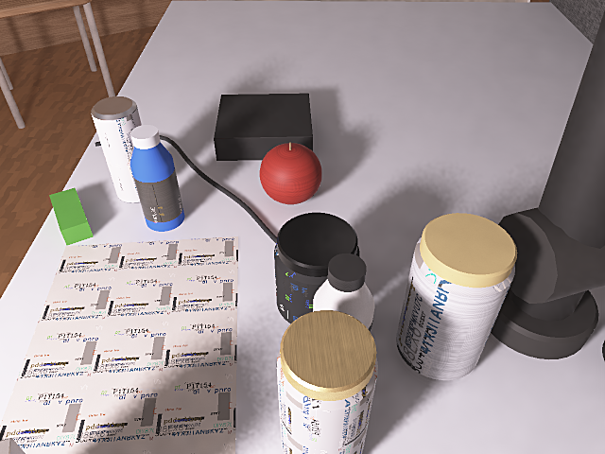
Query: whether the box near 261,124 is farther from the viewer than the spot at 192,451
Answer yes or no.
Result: Yes
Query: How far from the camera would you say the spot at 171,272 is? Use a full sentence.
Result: In this image, the depth of the spot at 171,272 is roughly 0.587 metres.
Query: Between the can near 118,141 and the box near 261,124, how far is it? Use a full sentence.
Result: As the crow flies, the box near 261,124 to the can near 118,141 is 0.221 metres.
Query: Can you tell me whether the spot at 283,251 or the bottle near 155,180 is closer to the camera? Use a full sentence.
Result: The nearer to the camera, of the spot at 283,251 and the bottle near 155,180, is the spot at 283,251.
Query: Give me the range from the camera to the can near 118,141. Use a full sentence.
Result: In camera coordinates, the can near 118,141 has a depth of 0.608 metres.
